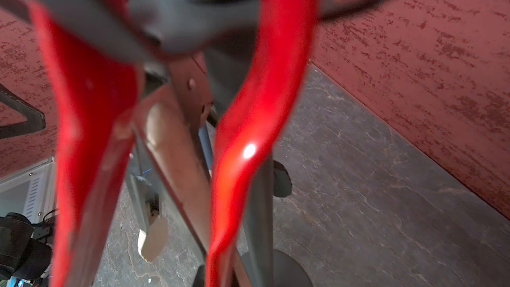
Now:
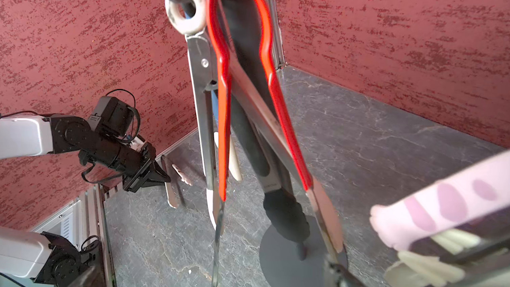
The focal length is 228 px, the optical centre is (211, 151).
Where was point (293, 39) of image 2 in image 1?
[324, 36]
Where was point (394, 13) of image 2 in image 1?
[460, 44]
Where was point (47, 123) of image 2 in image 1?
moved
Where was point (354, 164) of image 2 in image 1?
[356, 209]
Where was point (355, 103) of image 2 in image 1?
[376, 134]
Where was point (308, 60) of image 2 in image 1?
[335, 65]
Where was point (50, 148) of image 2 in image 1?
moved
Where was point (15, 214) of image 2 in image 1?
out of view
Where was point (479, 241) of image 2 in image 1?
out of view
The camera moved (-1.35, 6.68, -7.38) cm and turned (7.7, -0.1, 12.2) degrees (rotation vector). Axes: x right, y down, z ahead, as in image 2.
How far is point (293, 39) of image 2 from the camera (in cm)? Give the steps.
Match in image 1: (324, 36)
Lens distortion: small, but non-square pixels can throw off triangulation
Depth ≈ 70.7 cm
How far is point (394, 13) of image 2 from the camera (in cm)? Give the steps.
Match in image 1: (460, 44)
Lens distortion: small, but non-square pixels can throw off triangulation
Depth ≈ 42.3 cm
